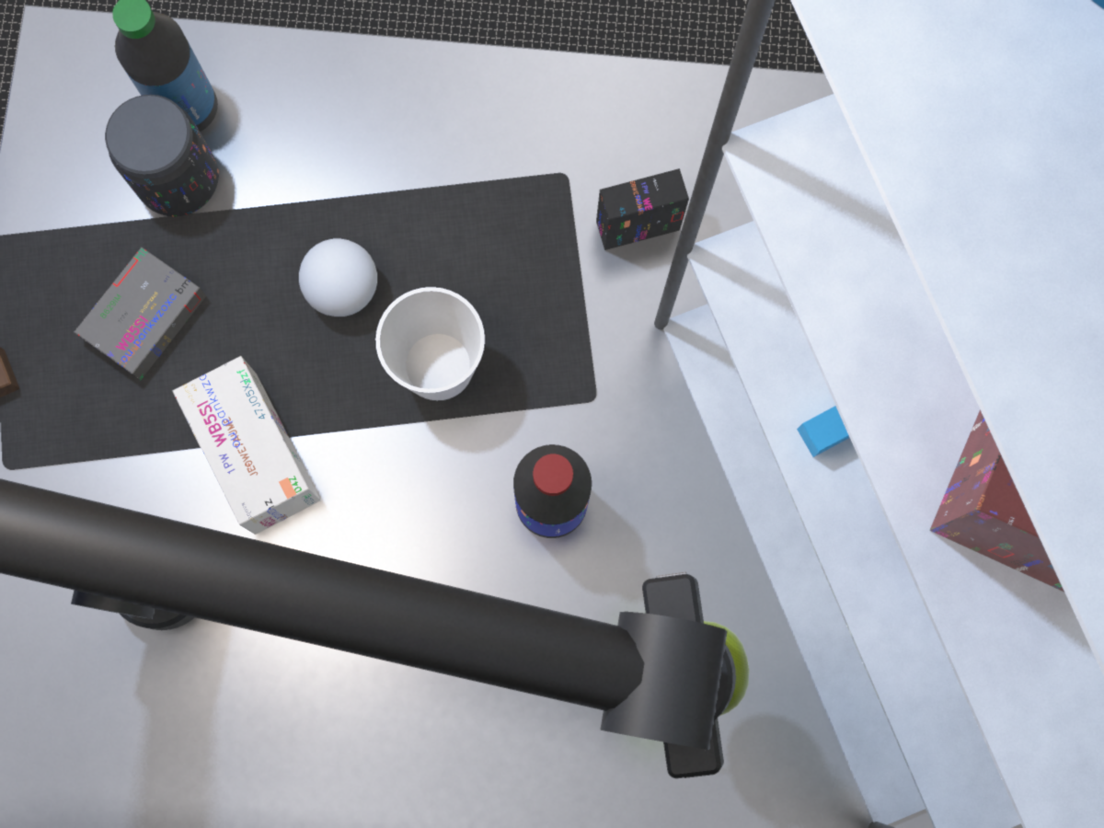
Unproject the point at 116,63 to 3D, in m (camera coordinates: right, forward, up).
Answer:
(-0.397, 1.329, 0.320)

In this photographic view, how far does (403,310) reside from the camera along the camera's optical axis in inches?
47.51

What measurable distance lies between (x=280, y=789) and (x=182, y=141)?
54.1 centimetres

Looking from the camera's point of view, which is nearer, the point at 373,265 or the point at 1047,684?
the point at 1047,684

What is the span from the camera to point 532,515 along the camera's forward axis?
44.84 inches

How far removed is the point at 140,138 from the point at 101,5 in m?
0.903

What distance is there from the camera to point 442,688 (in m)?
1.221

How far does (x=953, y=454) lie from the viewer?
82.8 centimetres

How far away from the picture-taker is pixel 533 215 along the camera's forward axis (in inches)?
51.25

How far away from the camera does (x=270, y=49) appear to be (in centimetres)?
133.3

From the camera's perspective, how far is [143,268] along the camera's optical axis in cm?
126.1

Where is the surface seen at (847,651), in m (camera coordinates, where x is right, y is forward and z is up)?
(0.248, 1.224, -0.200)

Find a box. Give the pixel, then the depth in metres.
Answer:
(246, 446), 1.189 metres

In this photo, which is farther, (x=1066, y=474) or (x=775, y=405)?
(x=775, y=405)

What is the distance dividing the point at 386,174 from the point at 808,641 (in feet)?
1.810

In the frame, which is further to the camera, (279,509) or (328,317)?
(328,317)

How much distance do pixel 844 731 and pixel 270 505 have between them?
0.508 meters

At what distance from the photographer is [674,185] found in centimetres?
122.2
